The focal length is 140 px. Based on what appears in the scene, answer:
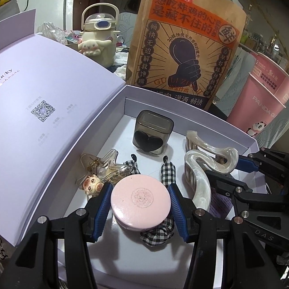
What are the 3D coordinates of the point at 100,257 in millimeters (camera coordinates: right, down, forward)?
(-43, 112, 96)

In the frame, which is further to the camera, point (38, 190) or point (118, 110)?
point (118, 110)

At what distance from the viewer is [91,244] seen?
0.10 metres

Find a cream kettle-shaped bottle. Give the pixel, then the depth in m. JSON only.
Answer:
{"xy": [99, 37], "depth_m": 0.232}

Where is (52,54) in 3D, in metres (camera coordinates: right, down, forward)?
(-0.123, -0.125, 0.123)

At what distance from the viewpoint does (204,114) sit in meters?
0.17

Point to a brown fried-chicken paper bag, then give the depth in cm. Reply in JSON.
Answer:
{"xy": [184, 51], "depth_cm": 15.0}

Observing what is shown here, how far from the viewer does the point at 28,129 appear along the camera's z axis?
8.5 centimetres

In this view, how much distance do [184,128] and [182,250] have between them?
0.544ft

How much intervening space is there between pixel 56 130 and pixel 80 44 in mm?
274

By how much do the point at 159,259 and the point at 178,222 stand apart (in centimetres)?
7.3

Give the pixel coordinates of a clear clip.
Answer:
(106,164)

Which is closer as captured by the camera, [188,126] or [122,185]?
[122,185]

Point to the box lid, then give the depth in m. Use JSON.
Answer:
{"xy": [28, 106], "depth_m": 0.089}

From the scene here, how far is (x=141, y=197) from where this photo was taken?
0.10m

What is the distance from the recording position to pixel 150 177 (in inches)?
4.47

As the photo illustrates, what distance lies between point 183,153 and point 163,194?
10.0cm

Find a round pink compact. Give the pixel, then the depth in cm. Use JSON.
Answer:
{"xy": [140, 201], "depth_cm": 9.9}

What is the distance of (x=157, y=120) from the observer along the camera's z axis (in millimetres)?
158

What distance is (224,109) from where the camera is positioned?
655mm

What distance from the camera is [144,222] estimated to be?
0.09 metres

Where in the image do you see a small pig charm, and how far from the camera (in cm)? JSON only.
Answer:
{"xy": [93, 186], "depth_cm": 11.2}

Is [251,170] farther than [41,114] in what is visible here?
Yes
